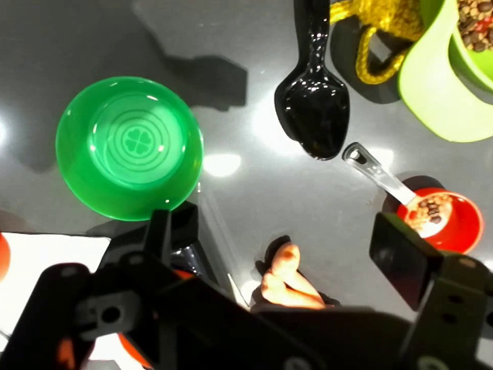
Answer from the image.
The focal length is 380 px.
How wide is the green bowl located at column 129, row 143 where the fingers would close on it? 0.12 m
